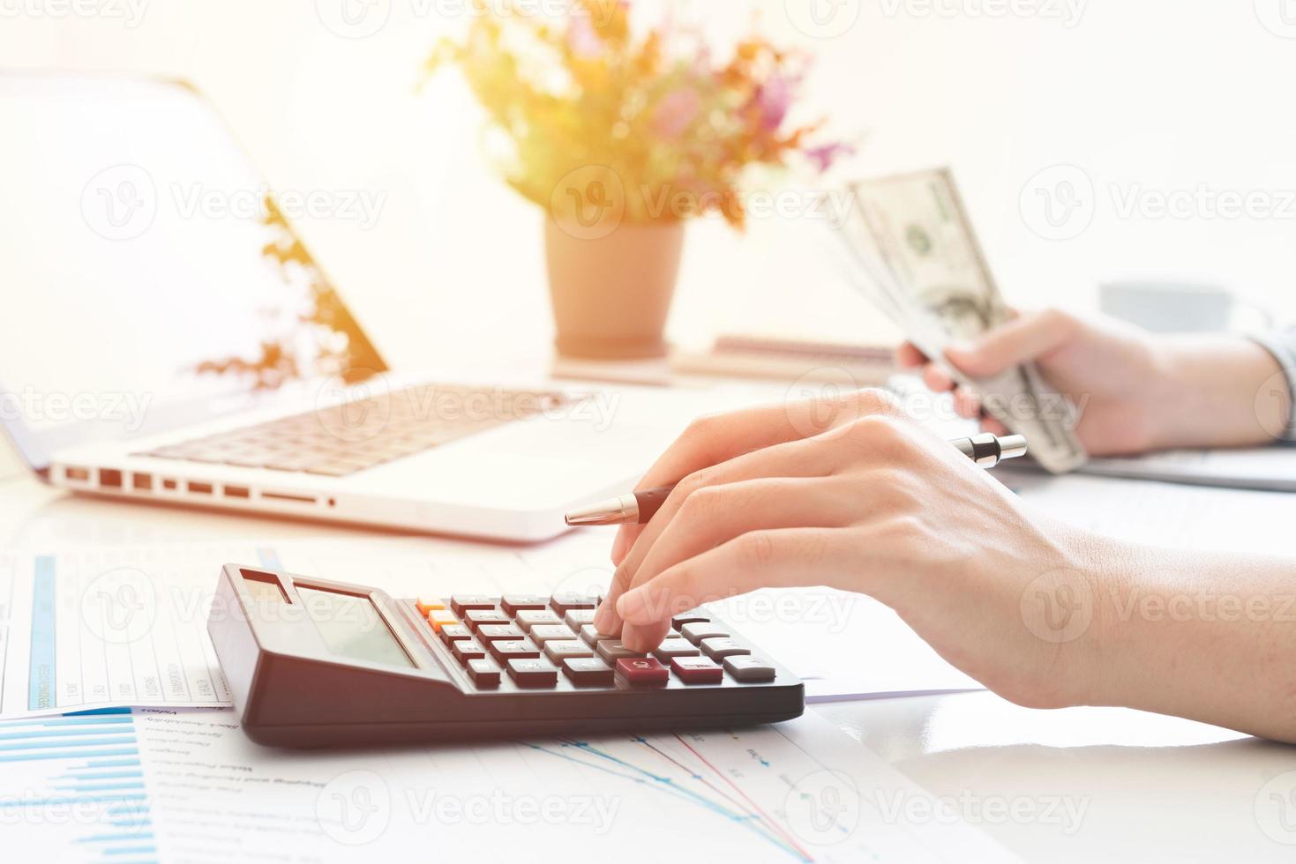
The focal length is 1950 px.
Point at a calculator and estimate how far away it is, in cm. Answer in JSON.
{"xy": [472, 668], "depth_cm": 54.1}
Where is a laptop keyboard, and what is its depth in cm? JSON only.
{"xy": [363, 432], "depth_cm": 80.5}
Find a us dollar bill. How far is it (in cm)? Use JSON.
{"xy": [950, 298], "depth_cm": 92.7}
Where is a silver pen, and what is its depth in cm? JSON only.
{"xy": [652, 499], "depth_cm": 59.4}
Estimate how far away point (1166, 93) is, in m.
1.224
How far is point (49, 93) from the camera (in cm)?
83.9
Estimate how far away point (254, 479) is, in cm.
72.9
